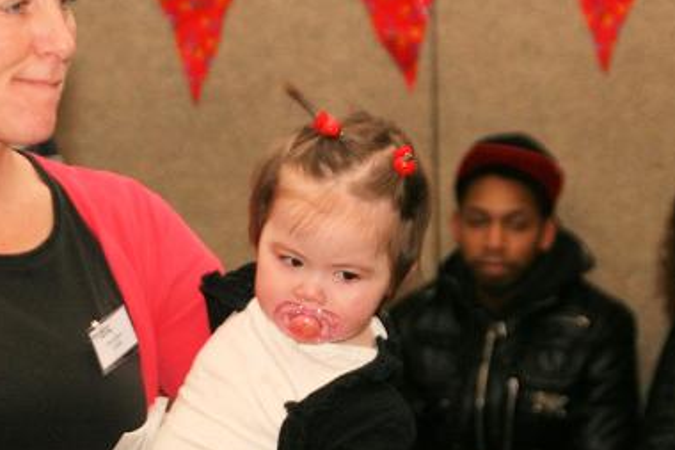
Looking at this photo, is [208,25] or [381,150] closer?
[381,150]

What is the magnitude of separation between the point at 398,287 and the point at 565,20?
121 inches

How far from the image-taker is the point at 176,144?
207 inches

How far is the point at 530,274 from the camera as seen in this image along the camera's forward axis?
166 inches

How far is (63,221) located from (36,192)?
0.04 meters

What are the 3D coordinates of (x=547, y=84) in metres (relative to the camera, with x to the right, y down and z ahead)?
(0.62, -0.41, 4.93)

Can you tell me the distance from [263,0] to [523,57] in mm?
837

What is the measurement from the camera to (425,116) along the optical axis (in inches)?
198

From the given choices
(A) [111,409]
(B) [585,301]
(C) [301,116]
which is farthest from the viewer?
(C) [301,116]

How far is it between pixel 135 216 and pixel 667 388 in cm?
259

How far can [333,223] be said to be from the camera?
187cm

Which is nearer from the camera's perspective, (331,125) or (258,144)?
(331,125)

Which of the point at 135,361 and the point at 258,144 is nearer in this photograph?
the point at 135,361

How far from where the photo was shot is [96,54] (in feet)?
17.4

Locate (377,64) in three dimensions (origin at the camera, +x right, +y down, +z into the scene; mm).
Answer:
(121, -490, 5072)

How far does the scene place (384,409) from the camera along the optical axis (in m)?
1.79

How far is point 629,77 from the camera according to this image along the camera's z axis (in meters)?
4.87

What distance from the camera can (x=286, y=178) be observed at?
1.94m

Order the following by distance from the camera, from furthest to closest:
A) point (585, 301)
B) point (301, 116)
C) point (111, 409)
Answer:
point (301, 116), point (585, 301), point (111, 409)

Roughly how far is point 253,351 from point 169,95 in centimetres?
348

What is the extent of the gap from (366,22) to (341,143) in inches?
125

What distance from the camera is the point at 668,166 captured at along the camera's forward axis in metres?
4.85

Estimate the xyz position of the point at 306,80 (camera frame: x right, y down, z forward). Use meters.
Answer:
(-0.10, -0.45, 5.13)
